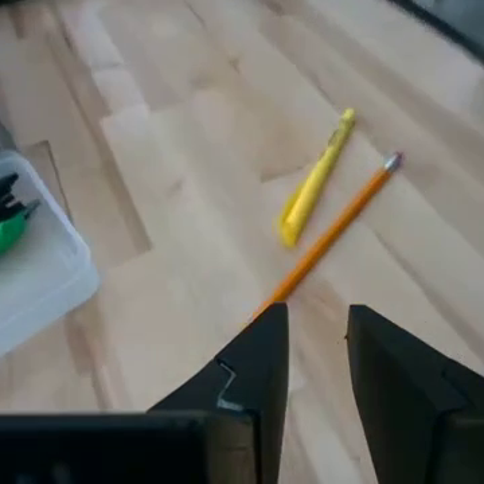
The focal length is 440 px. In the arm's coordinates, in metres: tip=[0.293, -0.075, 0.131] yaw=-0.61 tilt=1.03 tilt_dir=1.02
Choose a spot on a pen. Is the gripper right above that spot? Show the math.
Pen: pixel (317, 188)
Where the gripper would land: (327, 458)
Offset right in the image ≈ 0.005 m, after correcting for the viewing angle (in raw pixels, the point is left of the landing spot)
Offset up in the image ≈ 0.174 m
Image right, in the arm's axes = (cos(yaw), sin(yaw)) = (cos(-0.61), sin(-0.61)) = (0.820, -0.573)
Image up, in the arm's axes = (-sin(yaw), cos(yaw)) = (0.573, 0.820)
Move = offset right × image right + offset up × image up = 0.005 × (0.820, -0.573) + 0.174 × (0.573, 0.820) = (0.104, 0.140) m
New position = tip + move = (0.293, -0.075) + (0.104, 0.140) = (0.397, 0.065) m
Length of the move = √(0.104² + 0.140²) = 0.174 m
Lined up (within 0.02 m)? 0.174 ≥ 0.02, so no
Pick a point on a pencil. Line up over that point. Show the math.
Pencil: pixel (335, 230)
Where the gripper would land: (327, 458)
Offset right in the image ≈ 0.015 m
Offset up in the image ≈ 0.137 m
Image right, in the arm's axes = (cos(yaw), sin(yaw)) = (cos(-0.61), sin(-0.61)) = (0.820, -0.573)
Image up, in the arm's axes = (-sin(yaw), cos(yaw)) = (0.573, 0.820)
Move = offset right × image right + offset up × image up = 0.015 × (0.820, -0.573) + 0.137 × (0.573, 0.820) = (0.091, 0.104) m
New position = tip + move = (0.293, -0.075) + (0.091, 0.104) = (0.384, 0.029) m
Length of the move = √(0.091² + 0.104²) = 0.138 m
Lined up before moving (within 0.02 m)? 0.138 ≥ 0.02, so no
